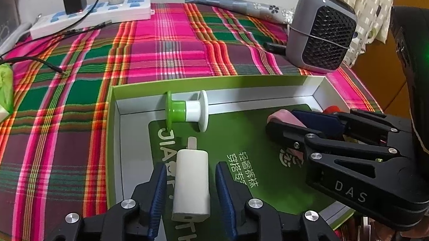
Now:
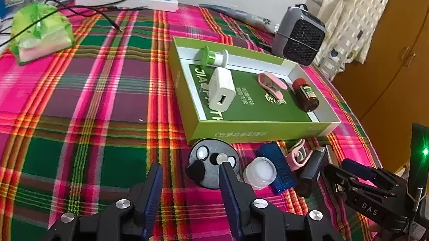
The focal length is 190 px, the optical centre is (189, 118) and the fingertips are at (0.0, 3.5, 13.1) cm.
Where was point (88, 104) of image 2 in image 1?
[21, 216]
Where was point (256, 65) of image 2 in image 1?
[263, 93]
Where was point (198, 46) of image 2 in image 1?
[157, 91]
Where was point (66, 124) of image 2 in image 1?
out of view
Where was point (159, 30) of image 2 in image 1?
[117, 59]
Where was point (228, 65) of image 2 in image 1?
[213, 111]
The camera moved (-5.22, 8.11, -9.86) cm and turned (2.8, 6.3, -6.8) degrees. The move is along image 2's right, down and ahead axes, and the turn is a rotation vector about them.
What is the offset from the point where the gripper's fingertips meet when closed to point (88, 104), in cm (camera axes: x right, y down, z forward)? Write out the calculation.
In image 1: (21, 216)
Lens distortion: too large to triangulate
Depth ≈ 17.0 cm
Right of the camera ≈ -10.1 cm
Down from the camera ≈ -1.5 cm
From the fingertips = (right, down, depth) - fingertips = (-10.1, -1.5, 17.0) - (0.0, 3.5, 13.1) = (-10.1, -5.0, 3.9) cm
Would the fingertips close on that exact spot? no
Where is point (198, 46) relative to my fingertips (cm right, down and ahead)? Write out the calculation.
In image 1: (157, 91)
Lens distortion: small
Corrected for the turn = (157, 91) rotated by (-2.8, -6.3, 6.8) degrees = (138, 95)
Parallax in x = 138 - 198 = -60 px
Pixels from centre = 138 - 189 = -51 px
Depth = (focal length · move right - pixels from centre · move ahead) / parallax = (190 · (-5.22) - (-51) · (-9.86)) / (-60) = (-991.8 - 502.86) / (-60) = -1494.66 / (-60) = 24.9 cm
Right of the camera ≈ 1.2 cm
Down from the camera ≈ -10.1 cm
From the fingertips = (right, down, depth) - fingertips = (1.2, -10.1, 24.9) - (0.0, 3.5, 13.1) = (1.2, -13.6, 11.8) cm
Would the fingertips close on that exact spot? no
